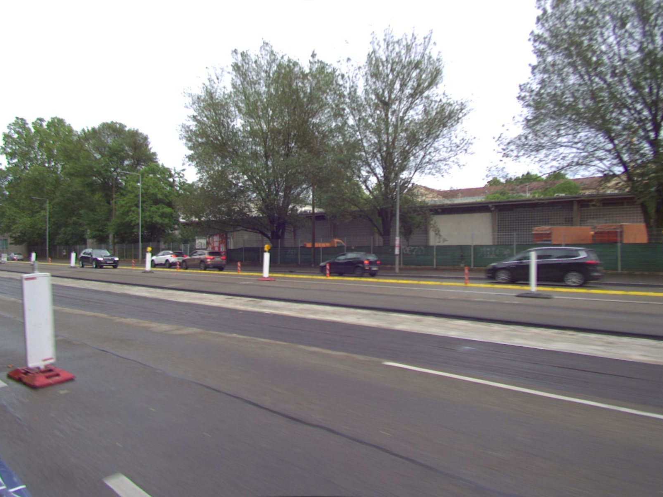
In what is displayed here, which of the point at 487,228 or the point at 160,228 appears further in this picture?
the point at 160,228

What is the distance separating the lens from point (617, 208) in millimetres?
31118

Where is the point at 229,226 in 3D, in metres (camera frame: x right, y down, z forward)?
(-11.15, -2.35, 44.47)

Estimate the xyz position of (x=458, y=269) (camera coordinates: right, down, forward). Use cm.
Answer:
(817, 132, 2712)

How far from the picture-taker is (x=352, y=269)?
80.4 feet

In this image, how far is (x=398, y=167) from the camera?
26.5 m

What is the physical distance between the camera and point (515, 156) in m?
21.4

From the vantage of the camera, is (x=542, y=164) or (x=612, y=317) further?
(x=542, y=164)

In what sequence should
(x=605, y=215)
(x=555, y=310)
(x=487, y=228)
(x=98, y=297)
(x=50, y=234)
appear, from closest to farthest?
1. (x=555, y=310)
2. (x=98, y=297)
3. (x=605, y=215)
4. (x=487, y=228)
5. (x=50, y=234)

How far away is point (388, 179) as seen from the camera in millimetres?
26480

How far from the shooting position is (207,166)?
118ft

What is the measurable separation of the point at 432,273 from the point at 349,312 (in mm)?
17650

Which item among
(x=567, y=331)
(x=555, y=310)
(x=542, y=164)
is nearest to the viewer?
(x=567, y=331)

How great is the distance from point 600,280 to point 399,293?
8.99 metres

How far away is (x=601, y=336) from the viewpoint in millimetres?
7297

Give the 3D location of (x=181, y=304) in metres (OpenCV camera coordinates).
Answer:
(-4.79, 1.74, 12.97)

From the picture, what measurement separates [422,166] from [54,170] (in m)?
75.6

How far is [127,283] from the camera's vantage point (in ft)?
67.8

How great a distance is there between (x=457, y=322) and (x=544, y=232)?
77.9ft

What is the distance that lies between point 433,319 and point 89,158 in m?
63.2

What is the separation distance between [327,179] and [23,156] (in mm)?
74720

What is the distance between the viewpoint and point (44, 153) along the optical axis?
7452cm

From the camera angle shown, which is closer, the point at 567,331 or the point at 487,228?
the point at 567,331
